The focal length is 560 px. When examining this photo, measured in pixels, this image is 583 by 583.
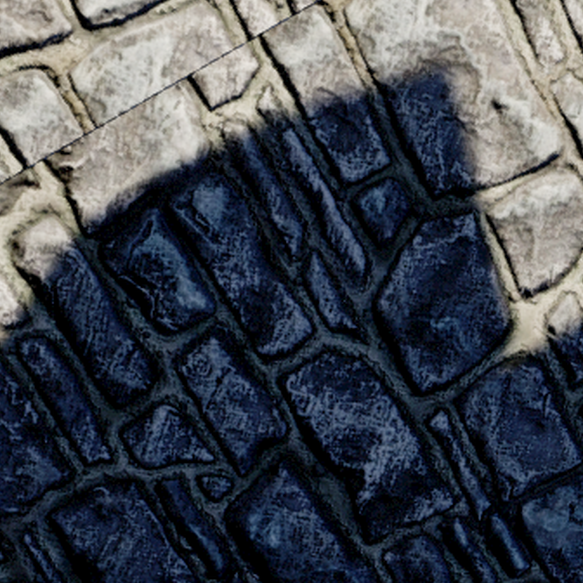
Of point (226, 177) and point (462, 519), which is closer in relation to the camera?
point (226, 177)

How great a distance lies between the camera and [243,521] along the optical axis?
9.86ft

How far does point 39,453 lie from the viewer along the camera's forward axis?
282 cm

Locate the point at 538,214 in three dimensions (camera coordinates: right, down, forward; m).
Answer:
(1.36, -0.41, 3.21)

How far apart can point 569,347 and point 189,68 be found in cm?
258

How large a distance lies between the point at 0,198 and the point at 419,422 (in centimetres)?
252

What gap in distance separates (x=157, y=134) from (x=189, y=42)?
0.47 m

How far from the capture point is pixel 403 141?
3072 mm

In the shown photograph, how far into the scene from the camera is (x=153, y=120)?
2.87m

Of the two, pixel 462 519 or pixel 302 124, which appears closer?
pixel 302 124

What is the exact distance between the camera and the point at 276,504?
303 centimetres

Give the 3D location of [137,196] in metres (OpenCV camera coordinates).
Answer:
(-0.79, -0.47, 2.86)

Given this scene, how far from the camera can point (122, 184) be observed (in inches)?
112

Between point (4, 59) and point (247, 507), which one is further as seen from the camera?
point (247, 507)

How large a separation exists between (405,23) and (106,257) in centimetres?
196

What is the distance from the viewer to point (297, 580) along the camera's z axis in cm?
306

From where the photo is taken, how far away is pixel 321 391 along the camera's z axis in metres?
3.05

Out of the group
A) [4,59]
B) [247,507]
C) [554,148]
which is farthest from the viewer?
[554,148]

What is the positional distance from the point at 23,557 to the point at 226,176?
2327 mm

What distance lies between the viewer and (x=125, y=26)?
2800mm

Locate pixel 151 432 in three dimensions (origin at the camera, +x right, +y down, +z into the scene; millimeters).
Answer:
(-761, 773, 2909)

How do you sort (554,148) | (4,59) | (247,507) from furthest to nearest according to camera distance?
(554,148), (247,507), (4,59)

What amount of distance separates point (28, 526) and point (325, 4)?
10.3ft
